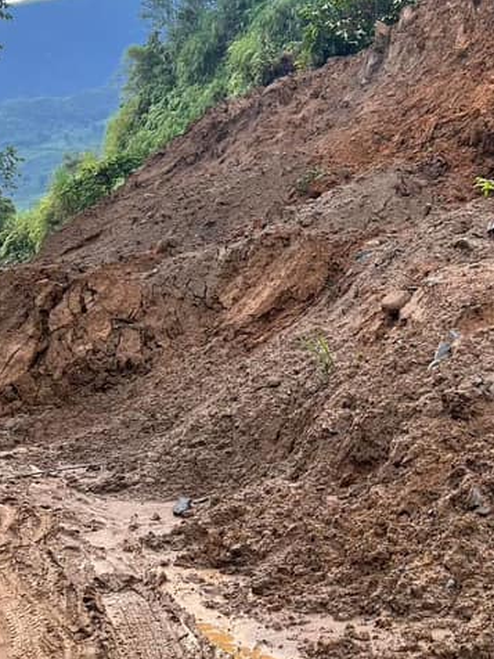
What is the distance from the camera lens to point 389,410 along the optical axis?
17.8 ft

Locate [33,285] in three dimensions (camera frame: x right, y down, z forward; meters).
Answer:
(-2.75, -0.58, 10.12)

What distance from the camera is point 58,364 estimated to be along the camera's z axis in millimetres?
9063

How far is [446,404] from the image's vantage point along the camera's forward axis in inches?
198

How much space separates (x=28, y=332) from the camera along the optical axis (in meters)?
9.54

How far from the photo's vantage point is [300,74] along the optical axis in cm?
1559

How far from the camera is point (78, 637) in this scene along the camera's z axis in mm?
4395

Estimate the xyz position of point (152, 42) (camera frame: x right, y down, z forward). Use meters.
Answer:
(-3.87, -11.94, 31.69)

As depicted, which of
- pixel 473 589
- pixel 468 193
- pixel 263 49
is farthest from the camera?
pixel 263 49

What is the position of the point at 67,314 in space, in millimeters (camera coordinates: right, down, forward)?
(-2186, -188, 9508)

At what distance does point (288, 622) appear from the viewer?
4420 mm

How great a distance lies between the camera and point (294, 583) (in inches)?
186

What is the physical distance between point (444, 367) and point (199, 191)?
8.10 metres

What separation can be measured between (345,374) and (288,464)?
0.86m

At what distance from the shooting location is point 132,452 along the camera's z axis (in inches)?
292

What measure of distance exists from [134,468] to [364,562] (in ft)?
9.88

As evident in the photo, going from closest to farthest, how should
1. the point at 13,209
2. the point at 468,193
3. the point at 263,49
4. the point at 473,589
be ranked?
the point at 473,589
the point at 468,193
the point at 263,49
the point at 13,209

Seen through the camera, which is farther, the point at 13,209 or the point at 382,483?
the point at 13,209

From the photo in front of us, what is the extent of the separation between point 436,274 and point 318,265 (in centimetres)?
201

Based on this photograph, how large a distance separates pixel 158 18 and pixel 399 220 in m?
27.4

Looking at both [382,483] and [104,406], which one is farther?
[104,406]

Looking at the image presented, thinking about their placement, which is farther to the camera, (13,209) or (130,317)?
(13,209)

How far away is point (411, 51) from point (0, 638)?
1112 cm
